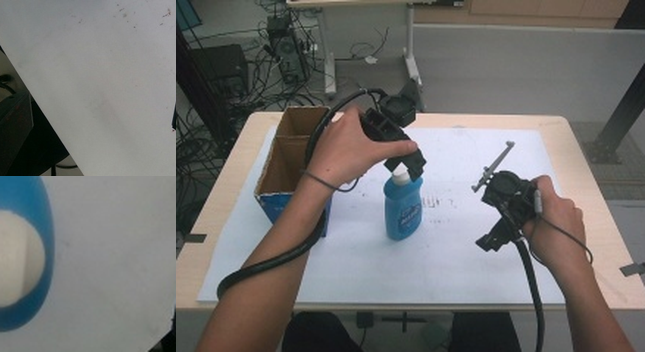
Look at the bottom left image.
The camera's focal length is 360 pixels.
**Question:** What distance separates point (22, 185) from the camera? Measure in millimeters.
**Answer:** About 151 millimeters.

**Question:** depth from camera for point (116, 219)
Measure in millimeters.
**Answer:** Somewhere near 337 millimeters.

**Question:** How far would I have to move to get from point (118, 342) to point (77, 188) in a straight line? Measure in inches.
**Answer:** They're about 6 inches apart.

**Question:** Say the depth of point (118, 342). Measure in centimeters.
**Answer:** The depth is 35 centimeters.

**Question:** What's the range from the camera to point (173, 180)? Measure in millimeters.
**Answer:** About 350 millimeters.

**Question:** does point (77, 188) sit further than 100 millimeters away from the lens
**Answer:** Yes.

